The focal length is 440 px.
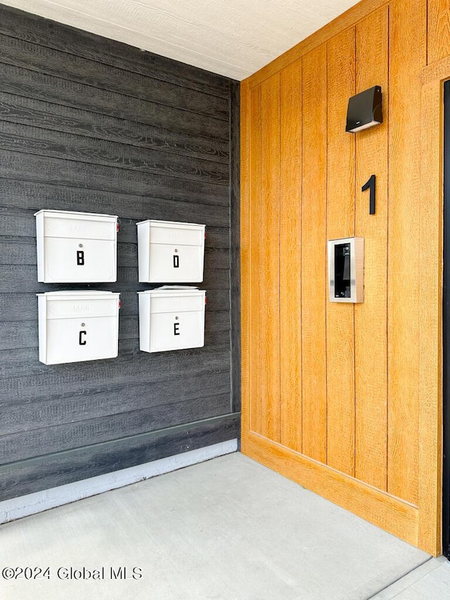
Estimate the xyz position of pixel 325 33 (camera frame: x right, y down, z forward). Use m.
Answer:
(0.54, -1.43, 2.34)

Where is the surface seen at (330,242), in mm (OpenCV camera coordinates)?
(557, -304, 2309)

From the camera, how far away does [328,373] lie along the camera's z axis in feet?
7.87

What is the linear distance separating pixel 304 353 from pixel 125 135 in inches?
64.0

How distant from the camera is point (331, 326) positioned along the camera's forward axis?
2373mm

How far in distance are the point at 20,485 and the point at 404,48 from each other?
279 cm

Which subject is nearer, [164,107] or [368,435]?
[368,435]

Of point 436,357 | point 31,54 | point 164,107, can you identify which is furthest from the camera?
point 164,107

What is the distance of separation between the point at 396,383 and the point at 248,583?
1068 mm

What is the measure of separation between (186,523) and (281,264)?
1.52m

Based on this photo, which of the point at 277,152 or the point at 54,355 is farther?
the point at 277,152

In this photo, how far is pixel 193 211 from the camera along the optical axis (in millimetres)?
2775

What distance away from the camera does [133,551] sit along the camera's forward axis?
1922 millimetres

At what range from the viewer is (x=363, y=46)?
2.16 meters

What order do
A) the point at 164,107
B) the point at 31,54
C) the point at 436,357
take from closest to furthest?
the point at 436,357, the point at 31,54, the point at 164,107

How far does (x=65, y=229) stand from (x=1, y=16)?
108 cm

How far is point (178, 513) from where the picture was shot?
224cm

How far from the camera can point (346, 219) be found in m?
2.27

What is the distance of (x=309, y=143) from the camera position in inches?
97.4

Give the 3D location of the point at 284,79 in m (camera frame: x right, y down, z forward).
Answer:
(0.36, -1.32, 2.63)

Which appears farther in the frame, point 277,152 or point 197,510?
point 277,152

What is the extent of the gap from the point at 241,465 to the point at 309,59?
97.0 inches

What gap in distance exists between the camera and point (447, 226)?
1.84 metres
